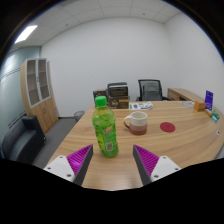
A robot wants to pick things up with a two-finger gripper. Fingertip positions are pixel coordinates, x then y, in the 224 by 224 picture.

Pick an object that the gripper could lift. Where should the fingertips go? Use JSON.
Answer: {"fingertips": [[129, 119], [147, 124]]}

